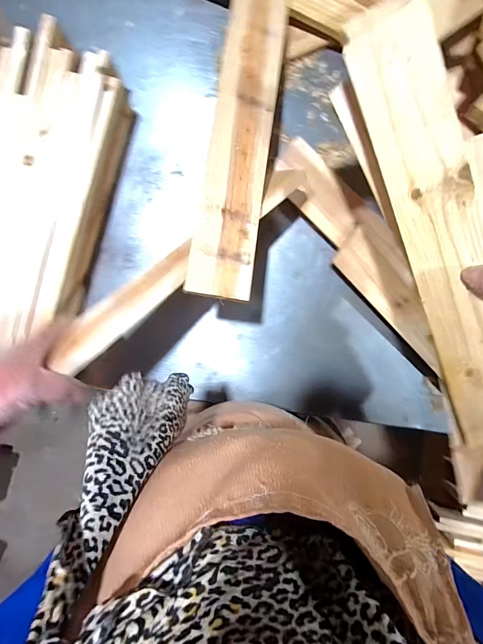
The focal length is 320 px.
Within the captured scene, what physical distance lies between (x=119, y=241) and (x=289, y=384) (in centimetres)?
39.0

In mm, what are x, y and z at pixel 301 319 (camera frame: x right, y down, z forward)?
(113, -5, 594)

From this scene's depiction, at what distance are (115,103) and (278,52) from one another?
0.807 feet

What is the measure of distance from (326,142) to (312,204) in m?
0.125

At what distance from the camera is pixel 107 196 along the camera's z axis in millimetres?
551

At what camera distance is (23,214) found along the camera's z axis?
1.575 ft

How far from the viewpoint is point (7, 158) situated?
466 mm

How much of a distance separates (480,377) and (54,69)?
693 millimetres

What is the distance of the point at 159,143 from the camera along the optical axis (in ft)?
1.788

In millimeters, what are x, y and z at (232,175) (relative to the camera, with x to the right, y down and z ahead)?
(-11, -191, 418)

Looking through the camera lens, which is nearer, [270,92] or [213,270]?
[213,270]

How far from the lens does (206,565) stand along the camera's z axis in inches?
7.45

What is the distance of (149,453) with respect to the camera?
24.8 cm

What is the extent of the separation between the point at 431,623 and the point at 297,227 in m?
0.510

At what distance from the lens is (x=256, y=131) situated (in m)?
0.430

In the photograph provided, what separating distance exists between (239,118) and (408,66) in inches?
8.19

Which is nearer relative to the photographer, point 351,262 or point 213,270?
point 213,270

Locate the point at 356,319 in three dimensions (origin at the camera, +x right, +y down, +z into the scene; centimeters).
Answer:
(21.1, -0.5, 57.9)

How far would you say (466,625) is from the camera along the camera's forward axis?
0.164m

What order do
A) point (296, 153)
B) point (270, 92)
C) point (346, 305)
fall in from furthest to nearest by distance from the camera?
point (346, 305), point (296, 153), point (270, 92)

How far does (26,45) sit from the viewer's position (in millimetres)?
443

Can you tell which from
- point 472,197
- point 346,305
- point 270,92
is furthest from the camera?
point 346,305
